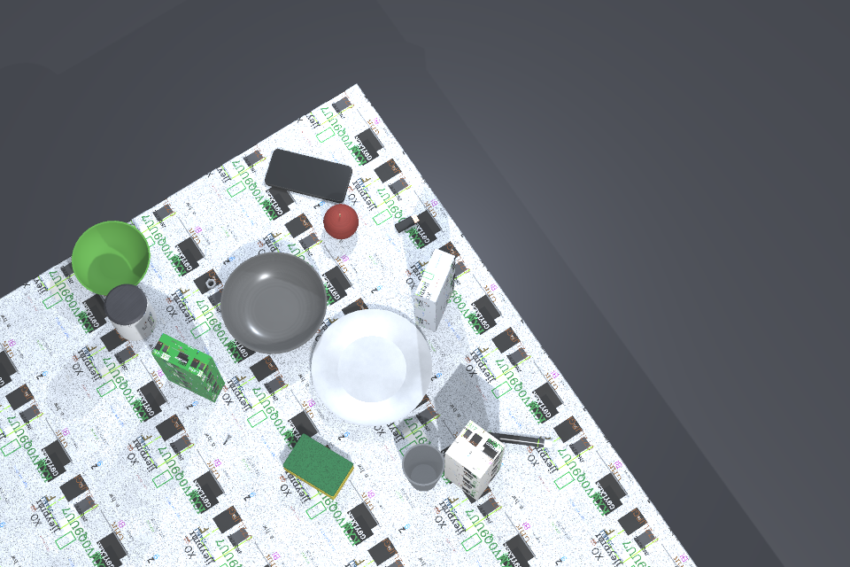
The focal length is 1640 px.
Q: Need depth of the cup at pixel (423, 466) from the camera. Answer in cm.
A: Approx. 282 cm
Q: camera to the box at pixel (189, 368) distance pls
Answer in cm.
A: Approx. 269 cm
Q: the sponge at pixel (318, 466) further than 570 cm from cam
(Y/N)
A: N
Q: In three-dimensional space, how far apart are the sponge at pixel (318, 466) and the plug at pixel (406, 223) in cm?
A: Approx. 47 cm
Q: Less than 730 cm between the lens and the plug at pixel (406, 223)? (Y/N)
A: Y
